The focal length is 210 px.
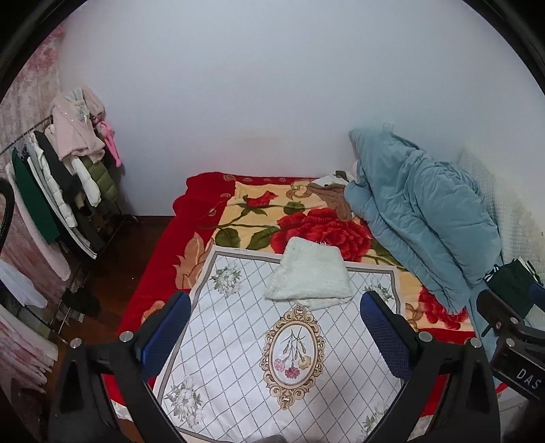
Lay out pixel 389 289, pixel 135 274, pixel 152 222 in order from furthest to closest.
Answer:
pixel 152 222 > pixel 135 274 > pixel 389 289

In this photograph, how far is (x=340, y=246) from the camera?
2.861ft

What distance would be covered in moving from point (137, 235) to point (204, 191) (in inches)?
32.90

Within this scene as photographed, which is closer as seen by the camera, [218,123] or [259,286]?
[259,286]

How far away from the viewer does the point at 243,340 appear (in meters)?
0.59

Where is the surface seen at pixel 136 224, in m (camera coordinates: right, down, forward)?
(-1.212, -0.060, 1.540)

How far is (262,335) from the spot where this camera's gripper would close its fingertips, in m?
0.56

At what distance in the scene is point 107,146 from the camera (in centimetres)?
104.7

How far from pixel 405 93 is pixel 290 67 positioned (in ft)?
2.13

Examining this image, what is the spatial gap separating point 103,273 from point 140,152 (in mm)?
963

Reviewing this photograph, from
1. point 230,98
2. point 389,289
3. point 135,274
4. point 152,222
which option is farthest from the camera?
point 152,222

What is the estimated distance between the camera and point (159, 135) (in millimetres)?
1088

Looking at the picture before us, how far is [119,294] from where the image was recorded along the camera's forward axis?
108.1 centimetres

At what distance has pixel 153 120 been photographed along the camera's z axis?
1.01 meters

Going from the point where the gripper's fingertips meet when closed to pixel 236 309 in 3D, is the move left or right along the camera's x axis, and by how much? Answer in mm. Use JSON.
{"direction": "left", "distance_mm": 130}

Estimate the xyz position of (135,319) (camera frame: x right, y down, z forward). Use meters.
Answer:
(-0.519, 0.332, 0.599)

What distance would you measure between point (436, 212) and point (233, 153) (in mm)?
1117

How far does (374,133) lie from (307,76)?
0.45 meters

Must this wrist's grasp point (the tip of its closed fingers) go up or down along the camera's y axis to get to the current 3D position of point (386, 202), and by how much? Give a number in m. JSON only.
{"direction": "up", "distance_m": 0.163}

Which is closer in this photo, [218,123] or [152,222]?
[218,123]

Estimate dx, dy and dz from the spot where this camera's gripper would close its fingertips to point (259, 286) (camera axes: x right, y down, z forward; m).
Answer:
(-0.055, 0.169, 0.611)

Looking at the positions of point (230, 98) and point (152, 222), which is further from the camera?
point (152, 222)

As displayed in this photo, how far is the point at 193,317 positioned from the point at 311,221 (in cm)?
67.2

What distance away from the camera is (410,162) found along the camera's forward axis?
2.527ft

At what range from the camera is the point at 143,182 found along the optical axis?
1345mm

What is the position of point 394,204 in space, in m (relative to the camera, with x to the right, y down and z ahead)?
(0.541, -0.116, 0.813)

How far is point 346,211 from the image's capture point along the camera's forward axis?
39.54 inches
